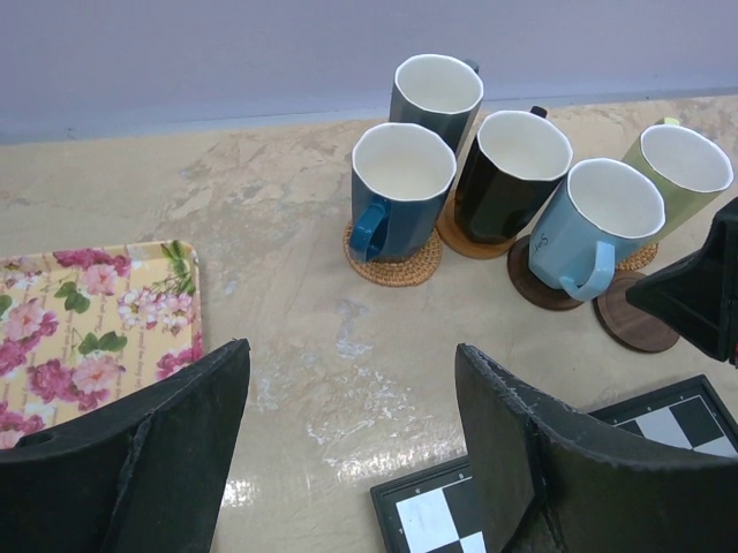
**Question:** Would the light blue cup at x=605, y=212 appear on the left or right if this photo were shown unmirrored?
**Answer:** Right.

**Question:** If an object at the centre and the dark brown coaster at x=555, y=300 were listed from right to left, would the dark brown coaster at x=555, y=300 be listed before or after the centre object?
**Answer:** Before.

